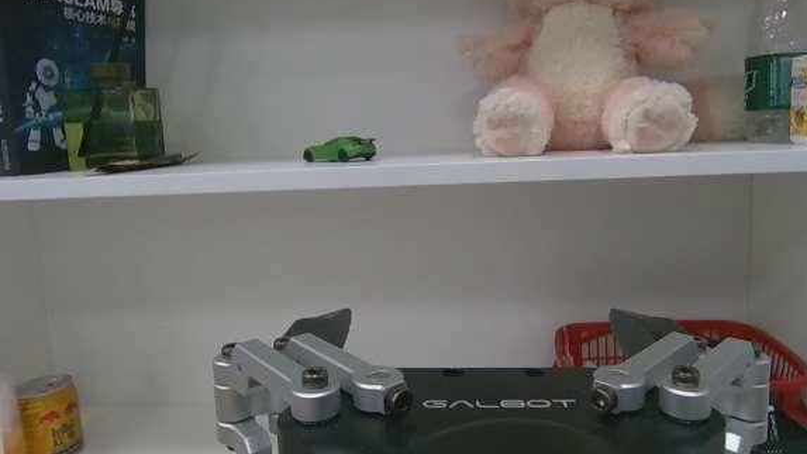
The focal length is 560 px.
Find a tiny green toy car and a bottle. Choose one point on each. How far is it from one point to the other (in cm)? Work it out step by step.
Tiny green toy car: pixel (348, 148), depth ~ 53.3 cm
Bottle: pixel (783, 19), depth ~ 52.9 cm
Difference across the image ~ 43.8 cm
Depth difference = 53.3 - 52.9 = 0.4 cm
Straight-line distance = sqrt(difference across the image**2 + depth difference**2) = sqrt(43.8**2 + 0.4**2) = 43.8 cm
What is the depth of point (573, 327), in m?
0.706
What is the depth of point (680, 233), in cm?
69.7
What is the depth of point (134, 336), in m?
0.768
